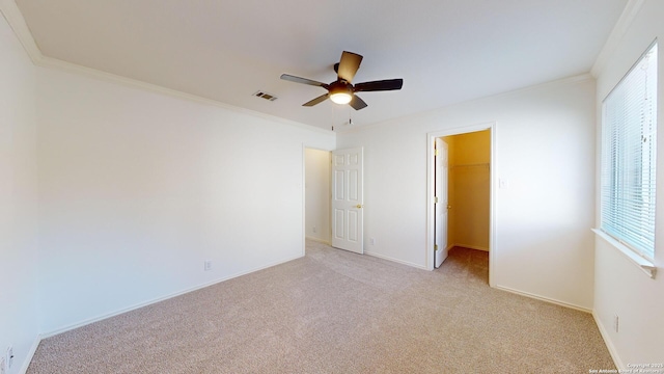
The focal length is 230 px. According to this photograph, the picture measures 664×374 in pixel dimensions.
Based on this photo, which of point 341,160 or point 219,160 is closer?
point 219,160

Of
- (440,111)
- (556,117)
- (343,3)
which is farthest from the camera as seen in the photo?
(440,111)

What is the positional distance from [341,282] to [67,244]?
278 centimetres

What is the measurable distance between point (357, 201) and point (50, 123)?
377cm

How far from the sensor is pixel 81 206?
214 centimetres

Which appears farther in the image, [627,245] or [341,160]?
[341,160]

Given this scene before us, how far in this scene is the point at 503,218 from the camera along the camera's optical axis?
2.78 metres

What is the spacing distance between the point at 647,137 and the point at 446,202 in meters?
2.64

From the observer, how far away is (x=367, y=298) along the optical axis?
2615 millimetres

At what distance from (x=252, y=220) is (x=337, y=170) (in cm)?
190

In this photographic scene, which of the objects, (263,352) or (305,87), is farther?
(305,87)

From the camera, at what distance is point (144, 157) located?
2473 mm

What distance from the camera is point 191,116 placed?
2.80 m

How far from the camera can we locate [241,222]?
3.29 metres

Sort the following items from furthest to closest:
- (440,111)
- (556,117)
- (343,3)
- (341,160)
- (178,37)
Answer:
(341,160)
(440,111)
(556,117)
(178,37)
(343,3)

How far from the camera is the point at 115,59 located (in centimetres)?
200

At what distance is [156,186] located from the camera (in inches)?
100

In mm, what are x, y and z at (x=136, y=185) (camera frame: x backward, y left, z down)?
(-2422, 2051, -16)

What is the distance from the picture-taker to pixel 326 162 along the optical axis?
5027 millimetres

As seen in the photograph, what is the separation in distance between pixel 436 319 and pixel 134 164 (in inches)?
134

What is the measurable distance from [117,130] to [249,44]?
1.68 m

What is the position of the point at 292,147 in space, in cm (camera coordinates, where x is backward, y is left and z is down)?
(-393, 68, -68)

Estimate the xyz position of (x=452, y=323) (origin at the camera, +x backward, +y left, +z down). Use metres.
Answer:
(-2.14, -1.12, 1.27)
